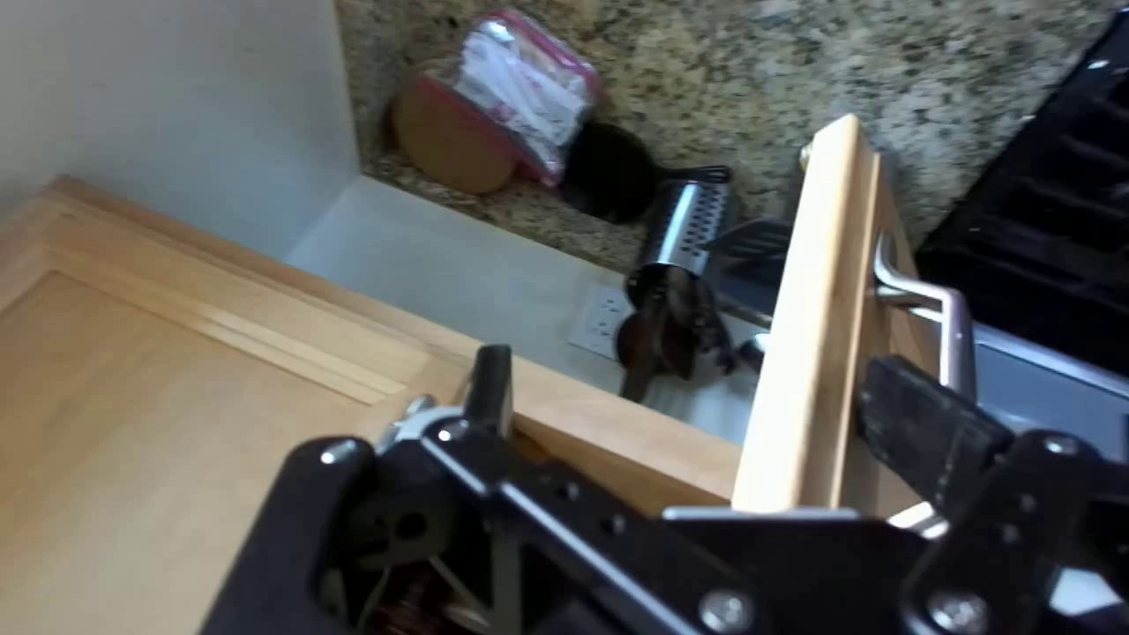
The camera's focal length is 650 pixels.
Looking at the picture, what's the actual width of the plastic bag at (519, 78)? Roughly 16.8cm
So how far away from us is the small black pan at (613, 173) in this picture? Roughly 89.3cm
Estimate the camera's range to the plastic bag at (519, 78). Roughly 77.6cm
